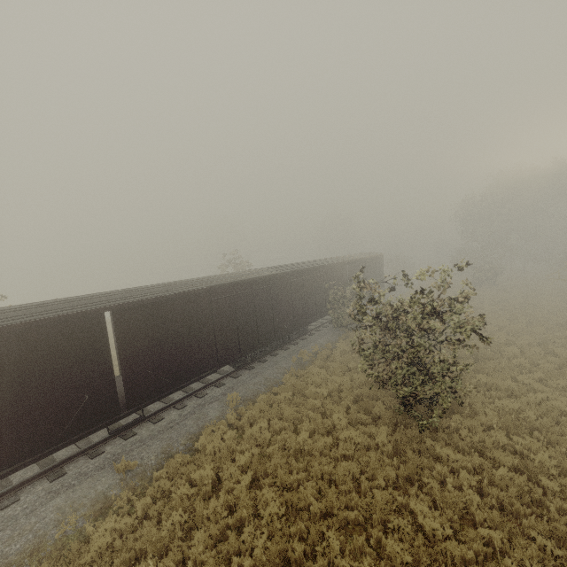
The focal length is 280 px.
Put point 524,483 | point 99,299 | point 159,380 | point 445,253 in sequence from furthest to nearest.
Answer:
1. point 445,253
2. point 159,380
3. point 99,299
4. point 524,483

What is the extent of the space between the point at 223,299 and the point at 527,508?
37.1ft

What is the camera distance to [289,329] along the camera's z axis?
16531 millimetres

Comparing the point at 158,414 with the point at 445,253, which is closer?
the point at 158,414

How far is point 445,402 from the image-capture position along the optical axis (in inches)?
342

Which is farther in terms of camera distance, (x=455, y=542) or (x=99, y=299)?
(x=99, y=299)

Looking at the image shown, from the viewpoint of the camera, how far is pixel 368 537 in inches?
256

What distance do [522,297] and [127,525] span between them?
33.2m

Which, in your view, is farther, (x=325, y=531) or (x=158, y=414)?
(x=158, y=414)

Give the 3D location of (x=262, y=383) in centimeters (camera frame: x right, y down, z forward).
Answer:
(-100, 478, 1360)

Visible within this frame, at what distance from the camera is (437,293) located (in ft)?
100

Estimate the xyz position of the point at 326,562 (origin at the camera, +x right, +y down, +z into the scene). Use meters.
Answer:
(0.88, 5.71, 5.81)

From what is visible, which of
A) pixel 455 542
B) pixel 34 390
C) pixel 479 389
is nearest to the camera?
pixel 455 542

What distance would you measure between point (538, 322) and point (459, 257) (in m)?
22.2

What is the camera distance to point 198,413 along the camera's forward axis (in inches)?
447

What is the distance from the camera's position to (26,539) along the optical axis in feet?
22.0

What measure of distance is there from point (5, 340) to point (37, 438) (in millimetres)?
2724

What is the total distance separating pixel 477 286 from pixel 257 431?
34.1m

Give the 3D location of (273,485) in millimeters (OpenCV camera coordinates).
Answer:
(-291, 5791, 8109)

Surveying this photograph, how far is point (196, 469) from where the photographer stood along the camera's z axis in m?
8.19

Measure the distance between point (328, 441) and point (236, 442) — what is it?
3388 millimetres

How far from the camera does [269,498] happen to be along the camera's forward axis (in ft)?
24.1
